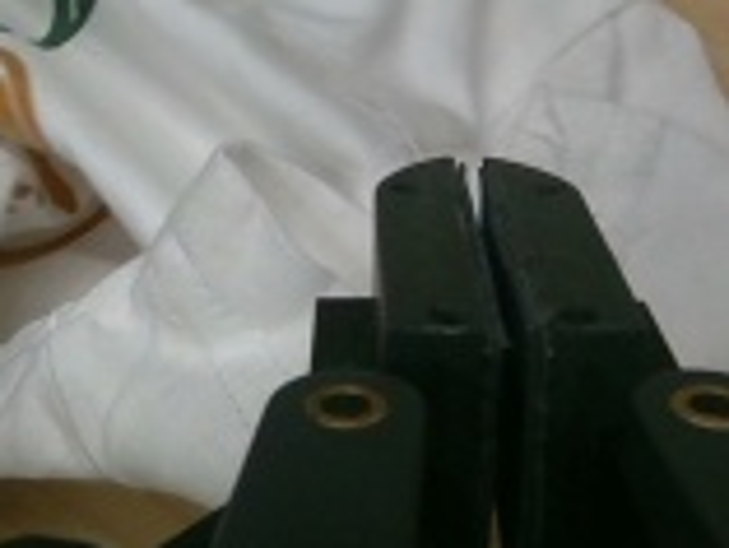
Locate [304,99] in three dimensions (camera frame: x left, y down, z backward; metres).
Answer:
(0.010, -0.029, -0.166)

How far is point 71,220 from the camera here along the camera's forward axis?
0.176m

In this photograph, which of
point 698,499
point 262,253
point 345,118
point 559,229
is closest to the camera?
point 698,499

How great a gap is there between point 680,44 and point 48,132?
11.4cm

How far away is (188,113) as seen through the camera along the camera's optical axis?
17.1cm

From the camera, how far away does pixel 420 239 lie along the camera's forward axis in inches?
3.49

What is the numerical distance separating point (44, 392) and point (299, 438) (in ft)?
0.294

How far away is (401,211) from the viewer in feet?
0.306

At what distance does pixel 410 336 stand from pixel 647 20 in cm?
12.5

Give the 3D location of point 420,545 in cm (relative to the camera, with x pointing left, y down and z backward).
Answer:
(-0.3, 1.6, -6.2)

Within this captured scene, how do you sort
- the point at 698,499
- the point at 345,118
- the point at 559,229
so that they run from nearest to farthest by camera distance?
1. the point at 698,499
2. the point at 559,229
3. the point at 345,118

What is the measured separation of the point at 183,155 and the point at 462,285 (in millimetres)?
95

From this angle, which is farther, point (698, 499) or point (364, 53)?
point (364, 53)

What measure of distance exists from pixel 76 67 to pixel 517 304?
0.402 feet

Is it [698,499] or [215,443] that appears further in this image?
[215,443]

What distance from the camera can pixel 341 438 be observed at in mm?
68

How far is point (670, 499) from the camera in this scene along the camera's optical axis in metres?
0.063

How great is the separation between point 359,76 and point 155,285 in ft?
0.188

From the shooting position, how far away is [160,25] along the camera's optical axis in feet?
0.592

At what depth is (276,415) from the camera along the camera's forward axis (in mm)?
70

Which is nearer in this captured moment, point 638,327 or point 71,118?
point 638,327

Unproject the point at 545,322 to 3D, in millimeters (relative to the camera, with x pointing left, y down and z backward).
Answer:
(-13, 3, -75)

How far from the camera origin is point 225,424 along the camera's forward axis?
13.2 cm
